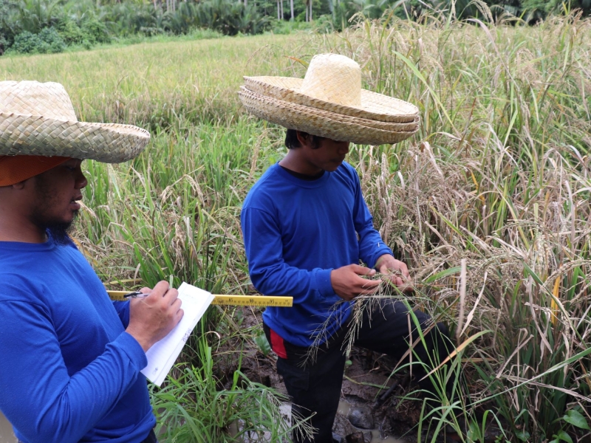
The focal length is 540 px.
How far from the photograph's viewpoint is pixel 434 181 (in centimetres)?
266

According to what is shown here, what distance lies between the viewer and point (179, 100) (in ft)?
18.8

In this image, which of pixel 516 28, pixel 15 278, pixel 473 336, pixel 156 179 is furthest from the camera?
pixel 516 28

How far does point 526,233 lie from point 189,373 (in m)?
1.52

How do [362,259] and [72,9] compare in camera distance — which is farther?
[72,9]

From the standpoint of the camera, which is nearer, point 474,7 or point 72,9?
point 474,7

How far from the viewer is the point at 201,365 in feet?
7.86

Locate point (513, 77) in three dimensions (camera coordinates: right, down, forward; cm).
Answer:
(126, -83, 310)

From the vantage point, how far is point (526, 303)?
164cm

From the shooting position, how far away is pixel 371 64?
12.8 feet

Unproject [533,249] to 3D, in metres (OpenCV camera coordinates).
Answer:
(0.83, 0.10, 1.88)

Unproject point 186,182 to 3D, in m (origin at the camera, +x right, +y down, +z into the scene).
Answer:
(-0.62, -0.22, 3.04)

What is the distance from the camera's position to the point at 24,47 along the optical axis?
18.5 m

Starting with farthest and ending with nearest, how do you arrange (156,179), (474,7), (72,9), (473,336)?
(72,9) > (474,7) > (156,179) > (473,336)

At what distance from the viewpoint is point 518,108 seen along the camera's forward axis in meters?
3.06

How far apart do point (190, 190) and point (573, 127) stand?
7.61 feet

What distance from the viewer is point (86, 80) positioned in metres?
7.53

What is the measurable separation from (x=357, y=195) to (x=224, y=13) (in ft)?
85.2

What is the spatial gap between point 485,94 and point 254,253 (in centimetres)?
259

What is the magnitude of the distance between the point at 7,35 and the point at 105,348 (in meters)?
22.7

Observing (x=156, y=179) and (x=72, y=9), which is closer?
(x=156, y=179)

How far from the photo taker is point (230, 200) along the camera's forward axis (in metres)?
3.20

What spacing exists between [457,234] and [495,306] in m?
0.47
